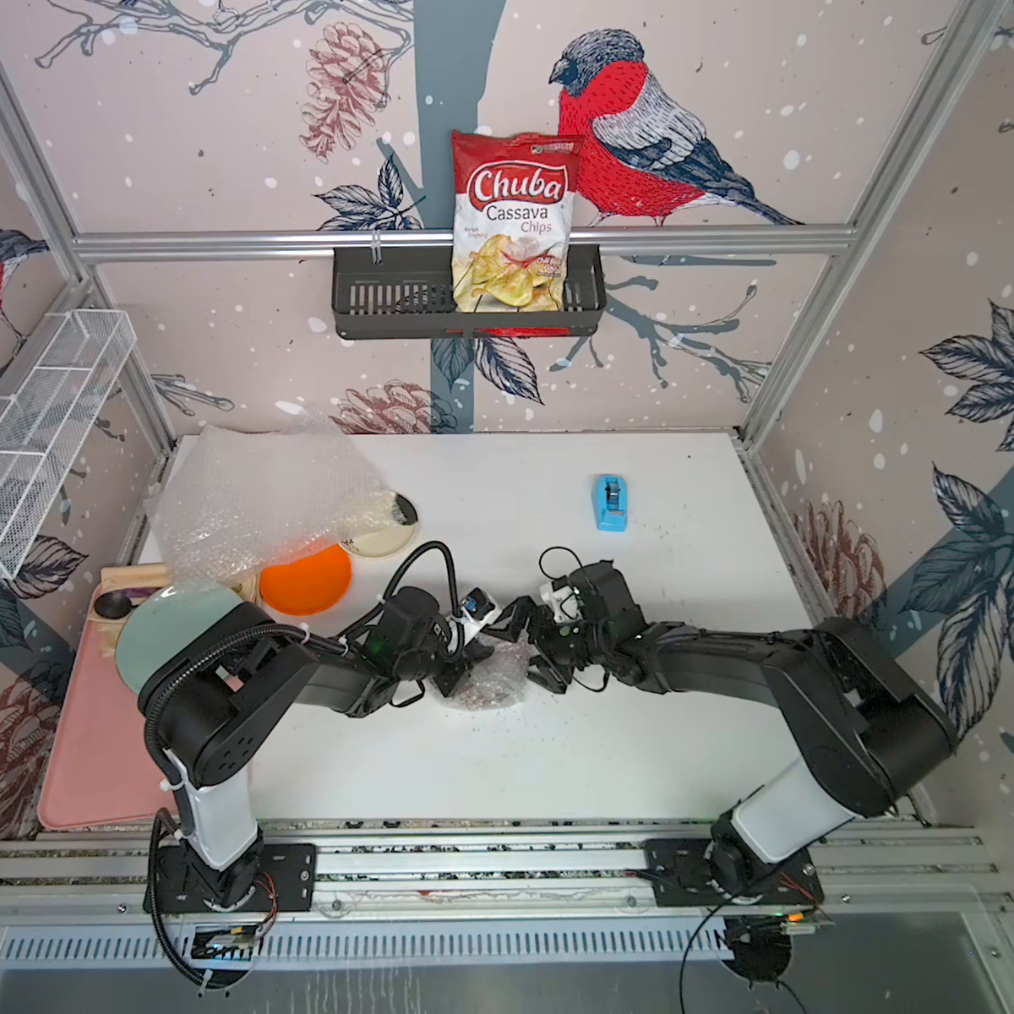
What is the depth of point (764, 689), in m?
0.503
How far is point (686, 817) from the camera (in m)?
0.797
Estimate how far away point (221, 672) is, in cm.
54.9
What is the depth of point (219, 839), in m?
0.603
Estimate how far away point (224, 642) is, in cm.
48.6
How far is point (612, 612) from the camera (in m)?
0.738
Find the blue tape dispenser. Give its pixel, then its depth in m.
(613, 498), 1.084 m
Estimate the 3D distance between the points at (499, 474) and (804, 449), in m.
0.556
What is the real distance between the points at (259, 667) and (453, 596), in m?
0.313
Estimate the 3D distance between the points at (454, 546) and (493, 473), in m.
0.407
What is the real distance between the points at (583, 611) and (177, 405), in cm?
88.0
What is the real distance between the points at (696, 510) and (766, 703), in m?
0.639
